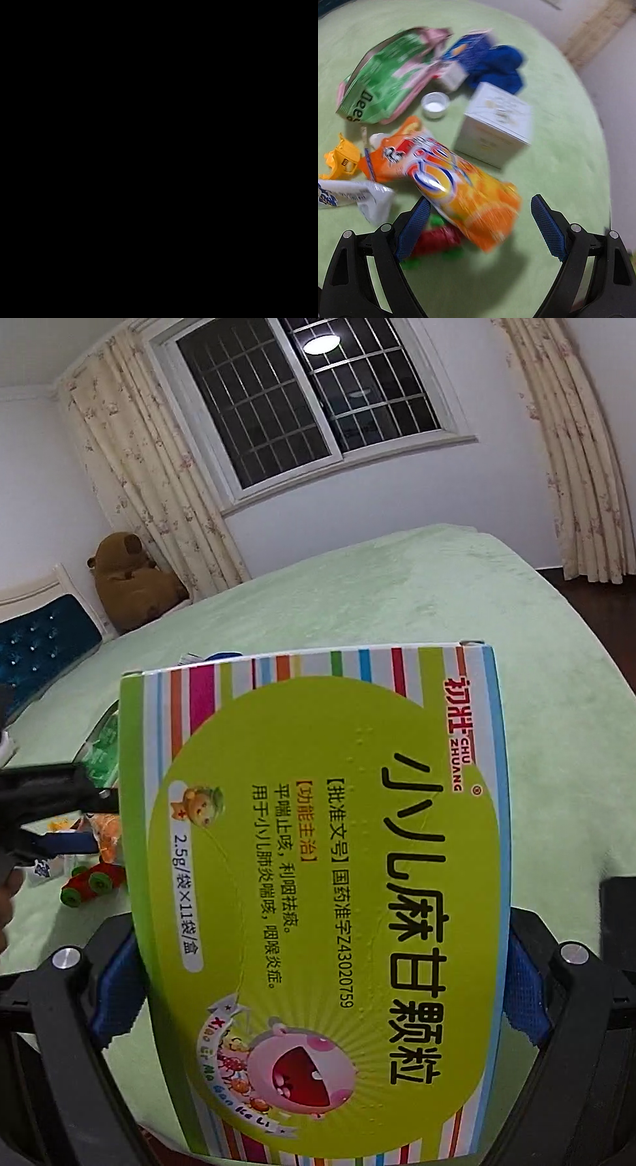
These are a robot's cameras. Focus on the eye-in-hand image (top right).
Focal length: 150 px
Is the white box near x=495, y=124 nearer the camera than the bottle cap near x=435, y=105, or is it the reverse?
white box
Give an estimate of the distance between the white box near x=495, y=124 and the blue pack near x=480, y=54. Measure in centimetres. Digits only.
11.4
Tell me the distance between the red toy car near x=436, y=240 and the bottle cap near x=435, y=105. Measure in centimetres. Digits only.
15.1
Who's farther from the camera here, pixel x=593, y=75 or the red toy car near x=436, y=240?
pixel x=593, y=75
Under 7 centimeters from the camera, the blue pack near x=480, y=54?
Nope.
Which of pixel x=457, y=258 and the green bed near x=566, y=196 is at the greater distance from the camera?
green bed near x=566, y=196
